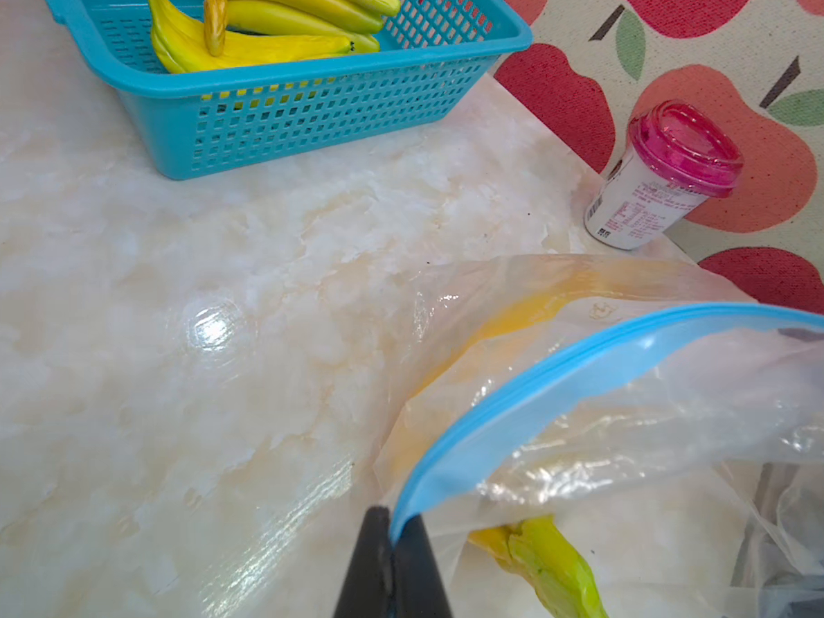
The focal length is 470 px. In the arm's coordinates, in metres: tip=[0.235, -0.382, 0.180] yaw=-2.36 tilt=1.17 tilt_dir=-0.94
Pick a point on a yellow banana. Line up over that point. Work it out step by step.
Yellow banana: at (255, 16)
Going straight down, the gripper lands at: (279, 603)
Gap right in the picture ~ -0.084 m
Gap up in the picture ~ 0.391 m
Picture right, in the arm's axes = (cos(yaw), sin(yaw)) = (cos(-2.36), sin(-2.36)) = (-0.710, -0.704)
Picture up, in the arm's axes = (-sin(yaw), cos(yaw)) = (0.704, -0.710)
Move = gap right * picture right + gap up * picture up = -0.084 * (-0.710, -0.704) + 0.391 * (0.704, -0.710) = (0.335, -0.218) m
Goal = tip + move = (0.235, -0.382) + (0.335, -0.218) = (0.570, -0.600) m
Distance to move = sqrt(0.335**2 + (-0.218)**2) = 0.400 m
Already lined up (within 0.02 m)? 0.400 >= 0.02, so no
